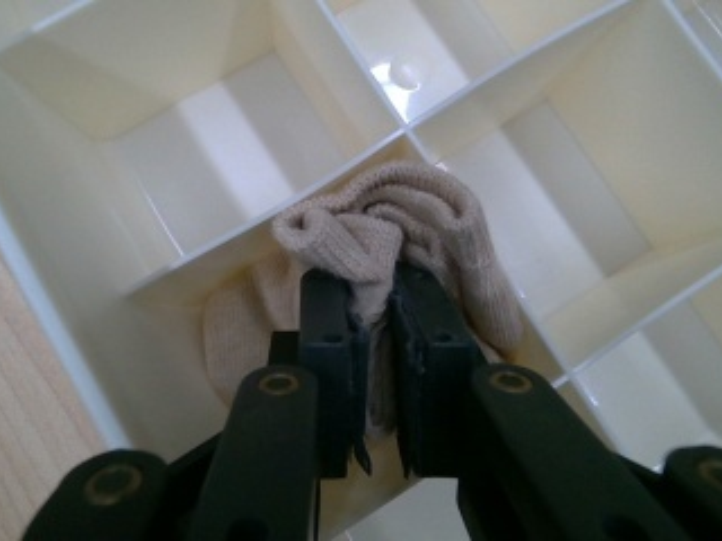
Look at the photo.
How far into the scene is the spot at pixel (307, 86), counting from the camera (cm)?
14.2cm

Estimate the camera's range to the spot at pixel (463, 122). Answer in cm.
12.4cm

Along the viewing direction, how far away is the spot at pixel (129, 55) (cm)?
11.5cm

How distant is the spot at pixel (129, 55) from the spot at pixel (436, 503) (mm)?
140mm

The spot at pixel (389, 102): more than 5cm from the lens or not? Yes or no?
Yes

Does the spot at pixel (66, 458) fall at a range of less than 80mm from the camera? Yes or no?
No

